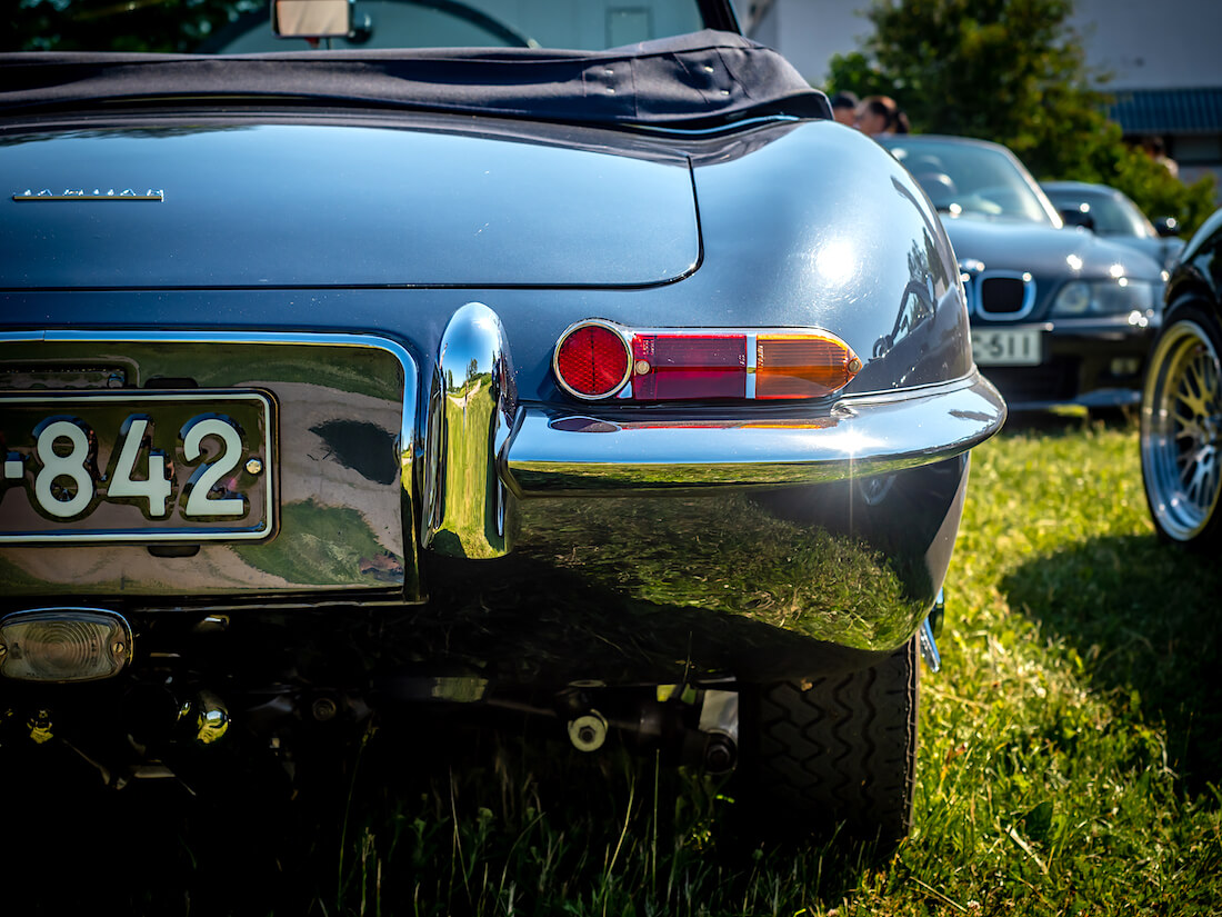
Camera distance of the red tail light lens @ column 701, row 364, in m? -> Depth: 1.362 meters.
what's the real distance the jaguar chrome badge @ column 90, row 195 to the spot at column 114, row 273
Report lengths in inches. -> About 4.0 inches apart.
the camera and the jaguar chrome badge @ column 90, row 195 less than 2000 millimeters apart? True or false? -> True.
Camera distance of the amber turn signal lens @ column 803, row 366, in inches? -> I'd estimate 54.2 inches.
